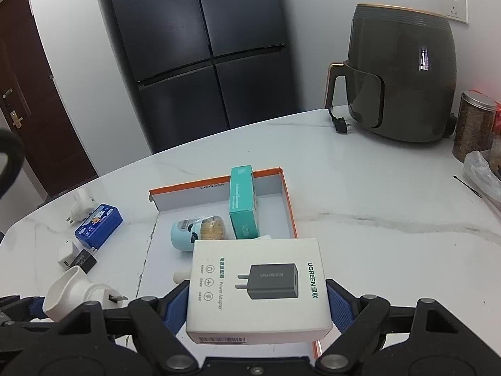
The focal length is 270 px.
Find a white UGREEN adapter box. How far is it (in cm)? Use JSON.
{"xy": [255, 289], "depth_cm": 12.4}
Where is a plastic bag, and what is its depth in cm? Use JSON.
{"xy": [479, 171], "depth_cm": 34.1}
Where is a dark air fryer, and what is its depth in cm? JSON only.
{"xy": [403, 79], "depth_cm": 39.8}
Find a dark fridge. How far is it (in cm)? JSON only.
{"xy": [202, 43], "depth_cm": 108.1}
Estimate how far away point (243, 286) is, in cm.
12.5
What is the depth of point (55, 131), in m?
1.74
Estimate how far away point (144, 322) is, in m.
0.07
